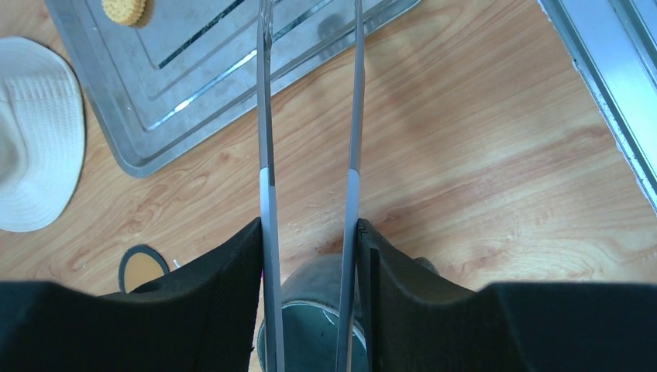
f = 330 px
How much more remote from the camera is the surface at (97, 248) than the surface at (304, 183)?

around 0.111 meters

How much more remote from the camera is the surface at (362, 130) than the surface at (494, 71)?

around 0.038 meters

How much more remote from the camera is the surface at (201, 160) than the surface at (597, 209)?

around 0.108 meters

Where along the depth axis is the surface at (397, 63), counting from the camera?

around 0.240 meters

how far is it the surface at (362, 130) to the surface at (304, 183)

around 0.067 meters

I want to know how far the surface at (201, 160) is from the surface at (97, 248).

around 0.196 meters

